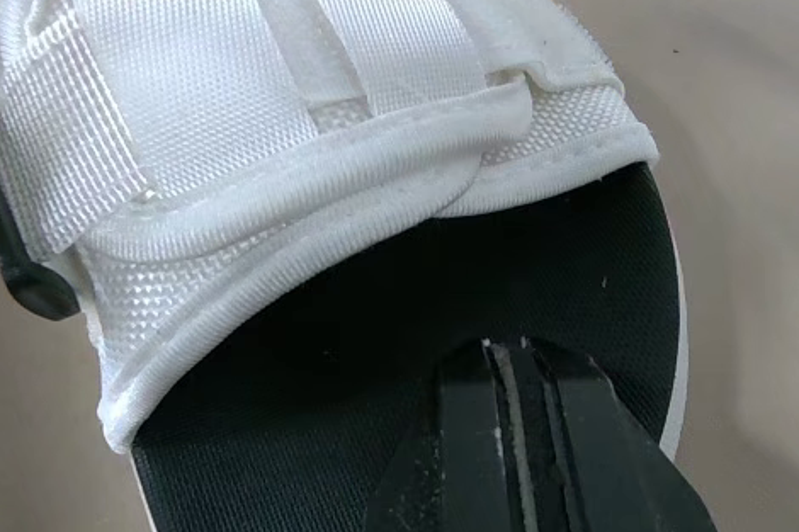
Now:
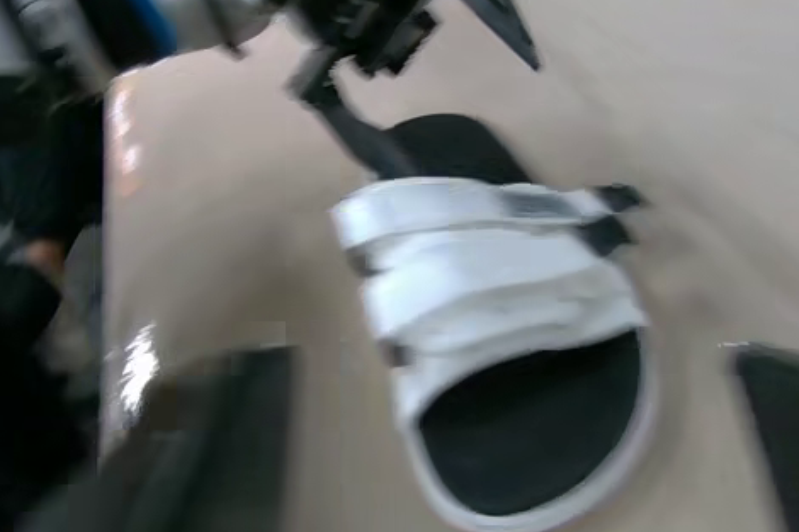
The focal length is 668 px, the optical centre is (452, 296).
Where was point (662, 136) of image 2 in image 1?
out of view
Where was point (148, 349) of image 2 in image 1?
out of view
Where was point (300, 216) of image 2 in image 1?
out of view
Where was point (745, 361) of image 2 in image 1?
on the gripper
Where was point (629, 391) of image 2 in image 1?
[655, 305]
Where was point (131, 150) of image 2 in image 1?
out of view
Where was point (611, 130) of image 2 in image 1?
out of view
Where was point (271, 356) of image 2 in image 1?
on the gripper
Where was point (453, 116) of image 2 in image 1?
out of view
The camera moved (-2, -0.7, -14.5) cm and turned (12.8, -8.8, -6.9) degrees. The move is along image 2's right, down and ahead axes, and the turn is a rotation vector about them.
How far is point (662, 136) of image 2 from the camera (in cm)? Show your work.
In image 1: out of view, so can't triangulate
Depth by eye: about 34.3 cm
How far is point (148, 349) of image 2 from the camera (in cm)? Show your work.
In image 1: out of view, so can't triangulate
Depth by eye: about 33.7 cm
